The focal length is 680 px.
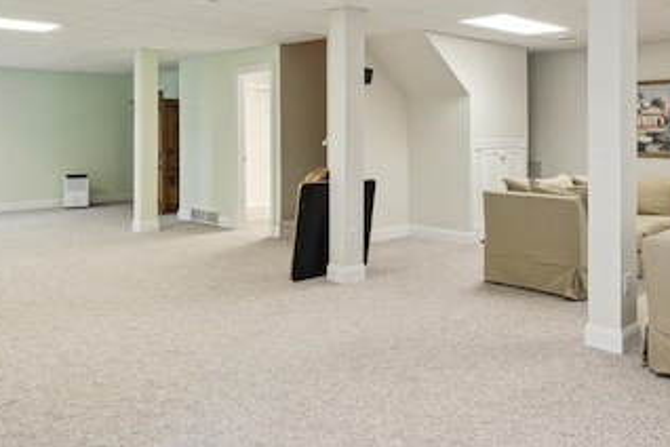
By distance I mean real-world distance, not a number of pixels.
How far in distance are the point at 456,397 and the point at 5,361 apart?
260 centimetres

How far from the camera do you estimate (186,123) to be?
10.2 m

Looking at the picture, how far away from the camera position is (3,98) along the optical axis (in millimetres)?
11503

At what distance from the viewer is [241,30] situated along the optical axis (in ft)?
23.9

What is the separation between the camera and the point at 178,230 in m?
9.36

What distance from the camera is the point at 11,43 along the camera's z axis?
8452 mm

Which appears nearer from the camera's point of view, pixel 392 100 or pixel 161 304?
pixel 161 304

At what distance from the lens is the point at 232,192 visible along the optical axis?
9397mm

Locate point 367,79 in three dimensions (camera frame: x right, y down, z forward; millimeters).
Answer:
(407, -1719, 8033)

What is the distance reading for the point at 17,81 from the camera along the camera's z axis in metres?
11.6

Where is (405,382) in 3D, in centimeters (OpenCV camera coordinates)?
(38, 82, 353)

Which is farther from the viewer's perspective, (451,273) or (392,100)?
(392,100)

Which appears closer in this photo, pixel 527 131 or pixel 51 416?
pixel 51 416

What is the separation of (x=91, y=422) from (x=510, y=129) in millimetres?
6419

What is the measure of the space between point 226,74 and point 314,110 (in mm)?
1426

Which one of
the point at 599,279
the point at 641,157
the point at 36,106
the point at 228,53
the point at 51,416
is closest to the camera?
the point at 51,416

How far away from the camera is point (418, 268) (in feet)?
21.3

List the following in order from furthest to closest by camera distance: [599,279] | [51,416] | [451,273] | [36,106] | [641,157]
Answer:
[36,106] > [641,157] > [451,273] > [599,279] > [51,416]

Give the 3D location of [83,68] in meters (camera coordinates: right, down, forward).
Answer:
(-3.98, -2.51, 11.46)

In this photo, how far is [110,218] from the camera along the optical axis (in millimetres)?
10731

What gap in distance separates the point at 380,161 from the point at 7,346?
4.82 metres

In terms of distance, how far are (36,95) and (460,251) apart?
801 cm

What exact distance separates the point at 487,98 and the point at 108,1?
4280mm
